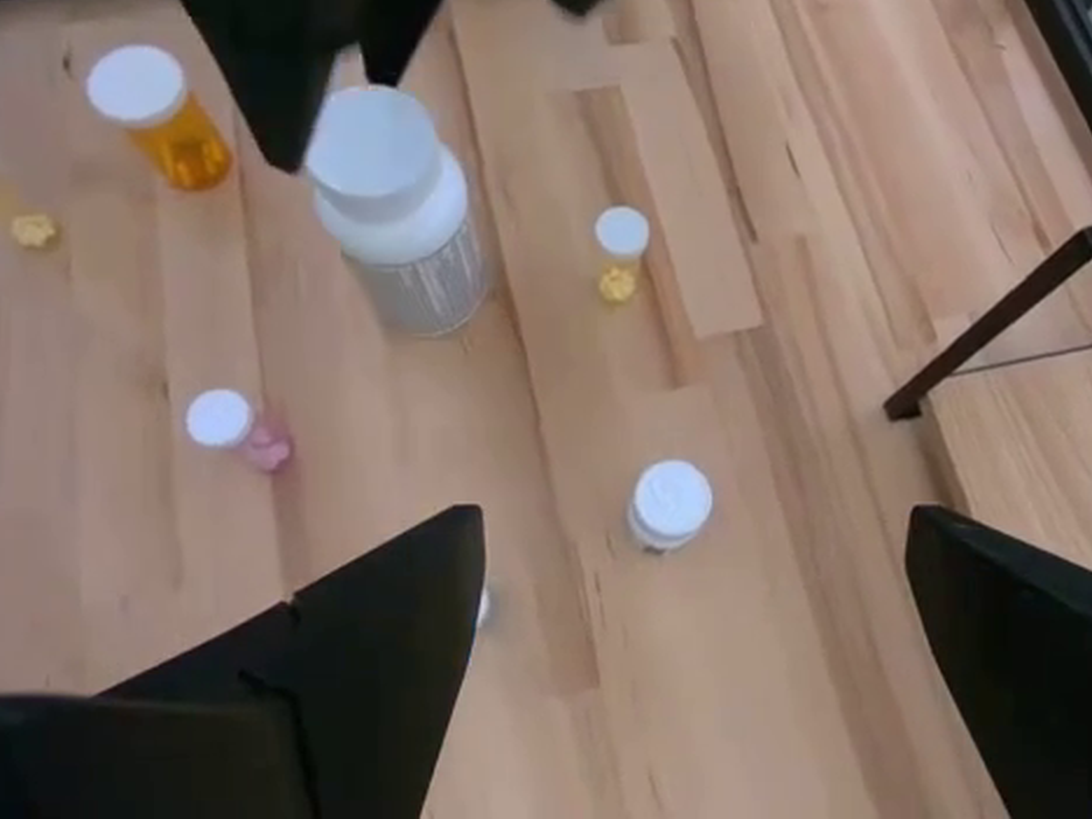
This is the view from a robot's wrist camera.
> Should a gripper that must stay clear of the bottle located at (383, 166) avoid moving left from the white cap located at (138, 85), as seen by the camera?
no
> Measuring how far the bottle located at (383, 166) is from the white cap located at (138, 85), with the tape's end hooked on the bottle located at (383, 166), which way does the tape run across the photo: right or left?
left
